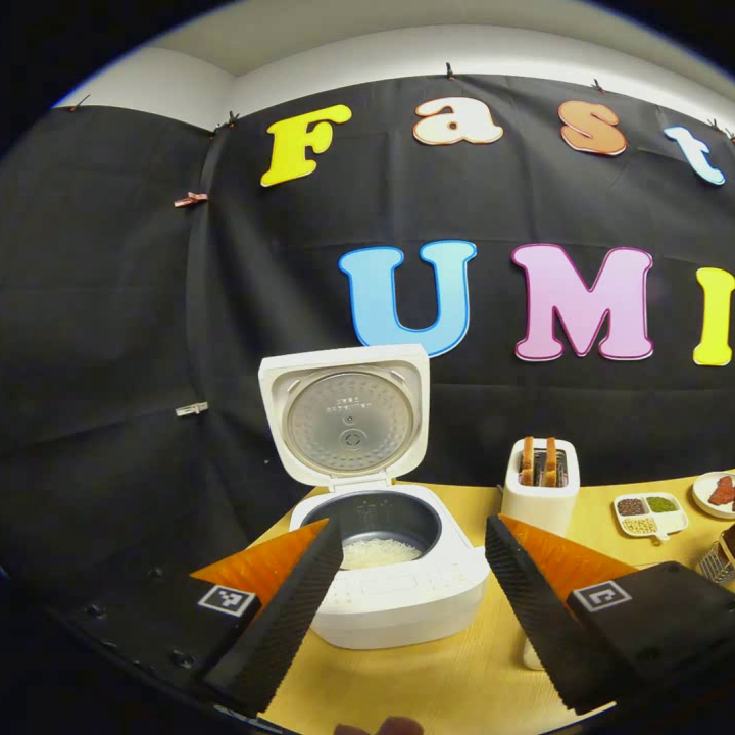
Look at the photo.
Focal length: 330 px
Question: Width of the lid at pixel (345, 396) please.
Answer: 236 millimetres

